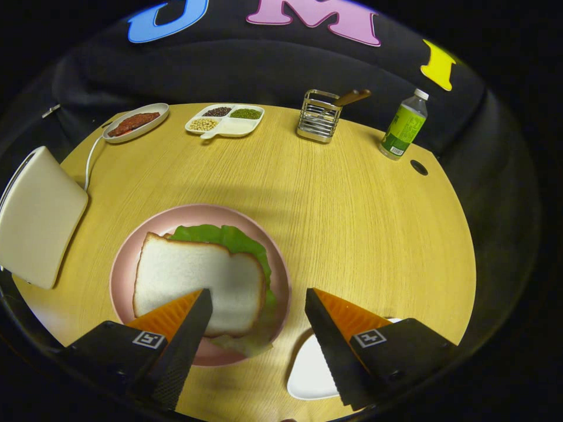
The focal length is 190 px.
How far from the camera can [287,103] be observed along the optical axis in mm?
499

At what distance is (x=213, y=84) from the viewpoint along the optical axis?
43.7 centimetres

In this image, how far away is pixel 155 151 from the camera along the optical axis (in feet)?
1.025

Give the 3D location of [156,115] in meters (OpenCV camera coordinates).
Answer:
(-0.336, -0.315, 0.386)

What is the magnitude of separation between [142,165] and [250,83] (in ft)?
1.330

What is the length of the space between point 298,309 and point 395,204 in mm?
256

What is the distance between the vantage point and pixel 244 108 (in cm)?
41.7

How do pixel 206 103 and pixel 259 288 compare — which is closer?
pixel 259 288

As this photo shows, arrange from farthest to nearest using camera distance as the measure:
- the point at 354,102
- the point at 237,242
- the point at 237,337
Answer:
1. the point at 354,102
2. the point at 237,242
3. the point at 237,337

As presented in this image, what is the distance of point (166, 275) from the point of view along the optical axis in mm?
153

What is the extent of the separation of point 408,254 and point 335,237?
0.130m

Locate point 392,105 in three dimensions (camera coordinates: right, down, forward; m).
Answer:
(0.355, -0.378, 0.435)

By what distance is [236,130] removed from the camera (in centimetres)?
34.8

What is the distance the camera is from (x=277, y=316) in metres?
0.164

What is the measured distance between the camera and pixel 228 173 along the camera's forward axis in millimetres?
292

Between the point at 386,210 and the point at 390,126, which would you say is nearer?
the point at 386,210

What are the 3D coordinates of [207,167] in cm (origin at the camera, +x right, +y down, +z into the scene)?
(-12.0, -8.3, 29.5)

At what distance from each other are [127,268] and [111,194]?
0.588 ft

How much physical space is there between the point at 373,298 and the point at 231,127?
41.7 cm

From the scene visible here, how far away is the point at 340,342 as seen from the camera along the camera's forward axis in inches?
2.92

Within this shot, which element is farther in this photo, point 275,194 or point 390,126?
point 390,126

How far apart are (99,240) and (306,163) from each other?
37.2 centimetres

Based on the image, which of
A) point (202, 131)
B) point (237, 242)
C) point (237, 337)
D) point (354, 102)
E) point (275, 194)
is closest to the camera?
point (237, 337)
